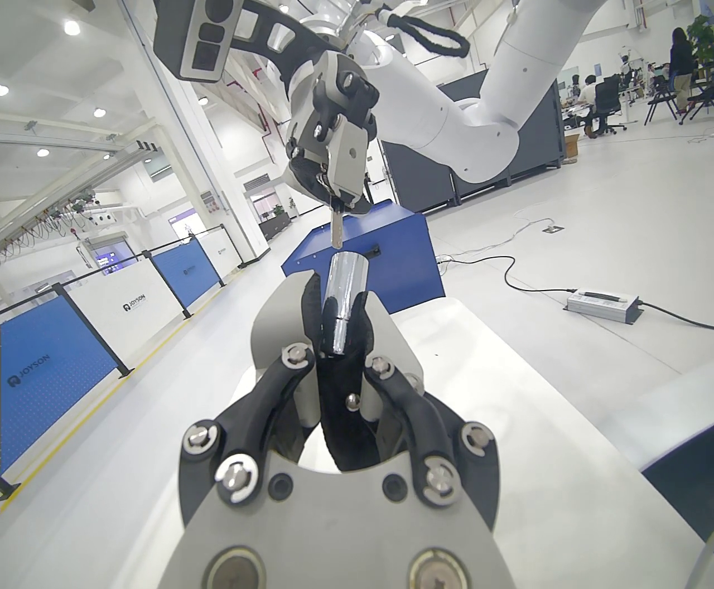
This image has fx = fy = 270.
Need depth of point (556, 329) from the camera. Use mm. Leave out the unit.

1254

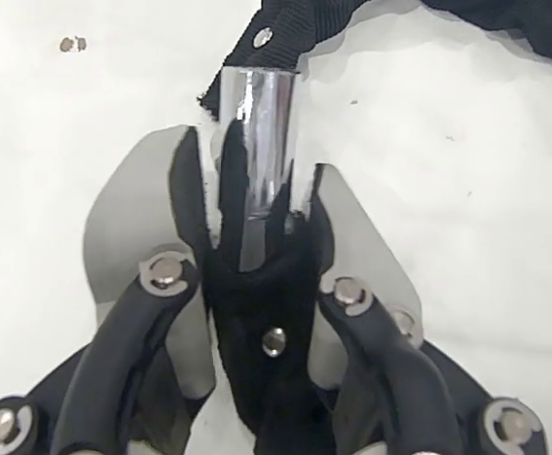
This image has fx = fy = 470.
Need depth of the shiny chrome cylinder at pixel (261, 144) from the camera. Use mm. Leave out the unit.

115

